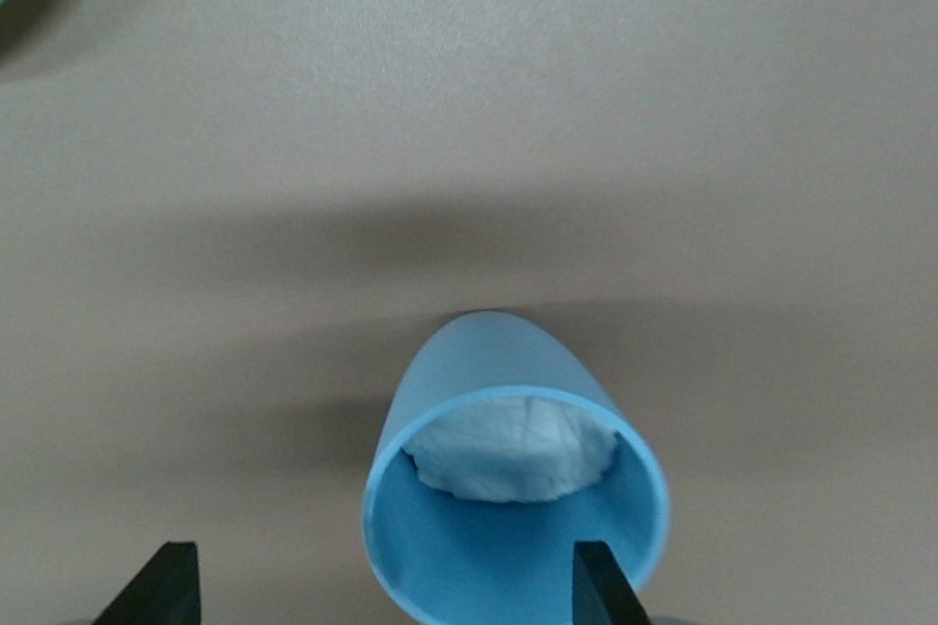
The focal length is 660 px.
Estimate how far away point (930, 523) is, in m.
0.295
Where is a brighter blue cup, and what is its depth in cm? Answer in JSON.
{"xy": [478, 569], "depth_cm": 21.7}
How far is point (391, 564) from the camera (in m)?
0.194
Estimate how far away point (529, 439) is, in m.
0.241
